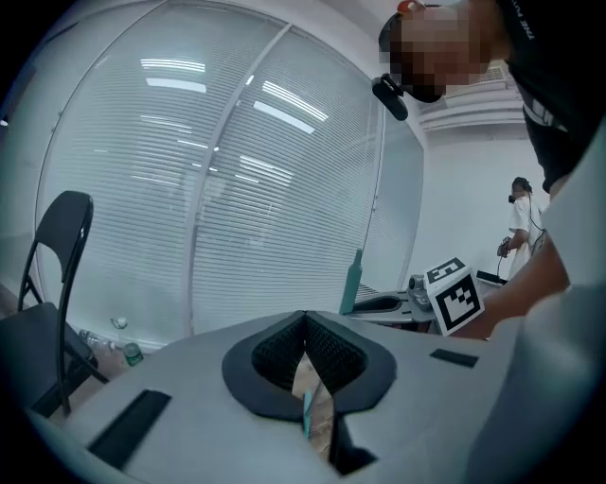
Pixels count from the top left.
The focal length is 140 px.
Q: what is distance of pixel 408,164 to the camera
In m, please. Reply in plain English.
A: Roughly 1.312m.
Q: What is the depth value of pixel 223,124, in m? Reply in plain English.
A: Around 0.493m.
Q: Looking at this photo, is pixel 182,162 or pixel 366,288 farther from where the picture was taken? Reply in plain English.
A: Pixel 366,288 lies farther out.
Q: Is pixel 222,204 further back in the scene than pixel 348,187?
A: No.
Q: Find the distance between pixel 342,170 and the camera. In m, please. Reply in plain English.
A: Approximately 0.858m.
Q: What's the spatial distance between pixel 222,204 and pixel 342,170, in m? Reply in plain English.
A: About 0.737m apart.
